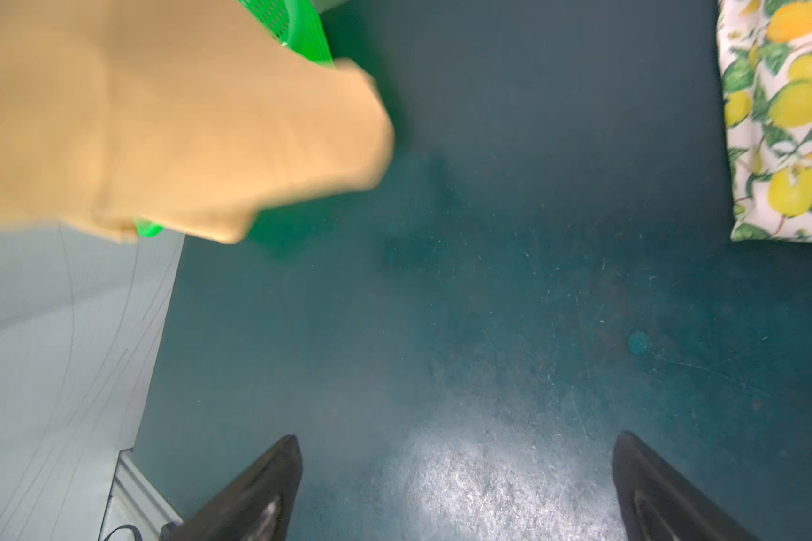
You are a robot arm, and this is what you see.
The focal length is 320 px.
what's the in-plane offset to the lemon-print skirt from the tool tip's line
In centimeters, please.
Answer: right by 19.7 / up by 11.0
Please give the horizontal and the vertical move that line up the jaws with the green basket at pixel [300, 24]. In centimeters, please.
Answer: left by 15.6 / up by 15.7
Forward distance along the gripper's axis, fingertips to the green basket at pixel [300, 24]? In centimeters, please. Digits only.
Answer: 34.6
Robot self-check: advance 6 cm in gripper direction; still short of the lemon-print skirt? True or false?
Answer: true
